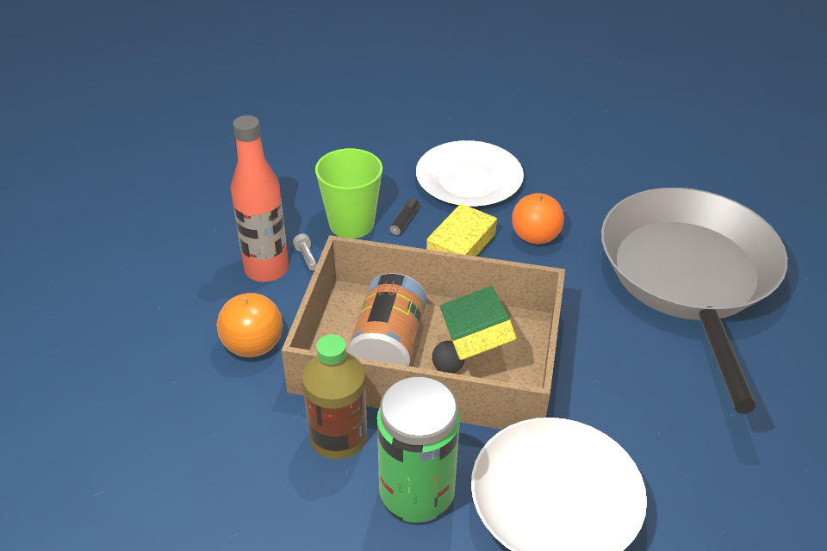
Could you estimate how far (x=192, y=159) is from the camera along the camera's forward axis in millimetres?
1388

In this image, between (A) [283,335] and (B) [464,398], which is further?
(A) [283,335]

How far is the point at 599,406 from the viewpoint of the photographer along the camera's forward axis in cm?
105.0

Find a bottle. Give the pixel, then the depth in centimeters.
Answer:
(335,399), 92.2 centimeters

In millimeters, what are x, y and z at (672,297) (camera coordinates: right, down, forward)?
(337, 29, 1176)

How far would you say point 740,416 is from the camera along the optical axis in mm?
1042

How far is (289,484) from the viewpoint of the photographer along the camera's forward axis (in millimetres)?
970

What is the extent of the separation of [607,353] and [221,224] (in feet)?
1.849

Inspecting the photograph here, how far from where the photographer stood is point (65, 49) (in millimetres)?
1623

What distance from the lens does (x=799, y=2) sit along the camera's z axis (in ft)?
5.840

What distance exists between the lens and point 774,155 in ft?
4.627

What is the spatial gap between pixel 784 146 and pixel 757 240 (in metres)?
0.279

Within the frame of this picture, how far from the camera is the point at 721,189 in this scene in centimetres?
134.6

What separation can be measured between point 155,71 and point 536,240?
0.772 metres

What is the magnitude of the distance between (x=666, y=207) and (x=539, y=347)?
0.322 meters

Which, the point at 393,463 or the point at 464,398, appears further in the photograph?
the point at 464,398

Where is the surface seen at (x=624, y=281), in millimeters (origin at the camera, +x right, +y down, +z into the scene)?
(273, 8, 1164)

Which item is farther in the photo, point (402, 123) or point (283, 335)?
point (402, 123)

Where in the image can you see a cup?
(354,202)
